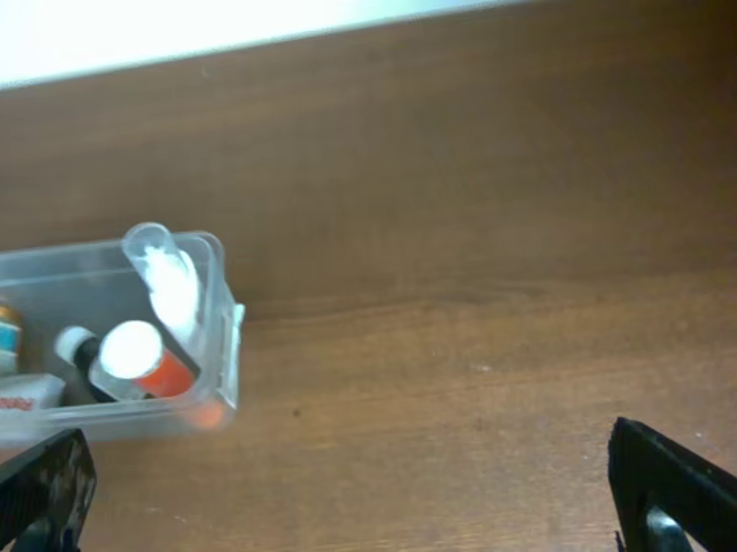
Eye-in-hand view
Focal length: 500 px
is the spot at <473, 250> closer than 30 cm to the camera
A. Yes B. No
B
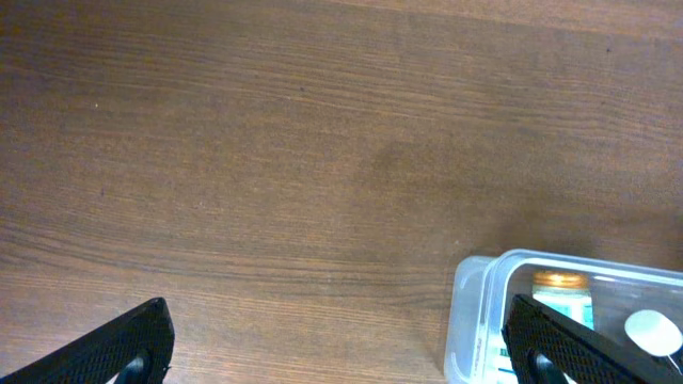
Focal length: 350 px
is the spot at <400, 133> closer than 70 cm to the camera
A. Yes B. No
A
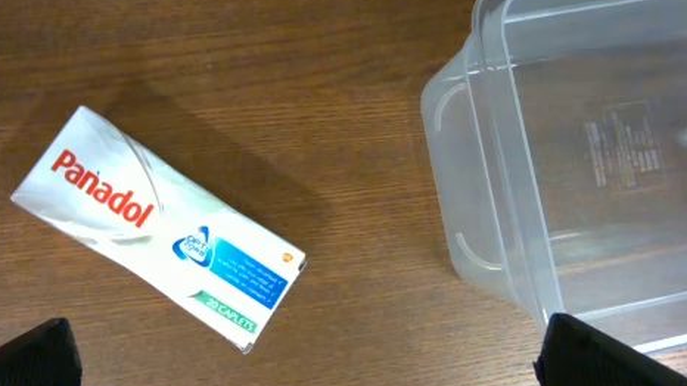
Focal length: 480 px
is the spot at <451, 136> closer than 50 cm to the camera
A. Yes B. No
A
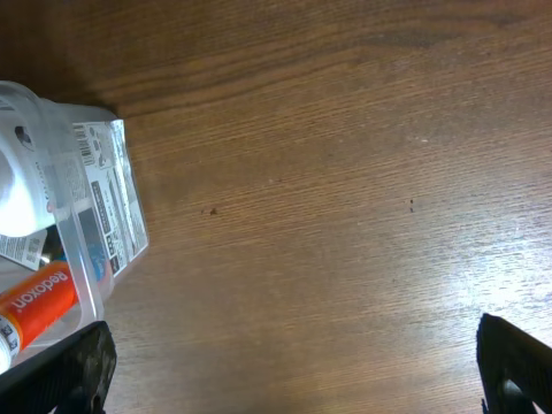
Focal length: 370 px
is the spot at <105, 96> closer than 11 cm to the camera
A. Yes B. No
B
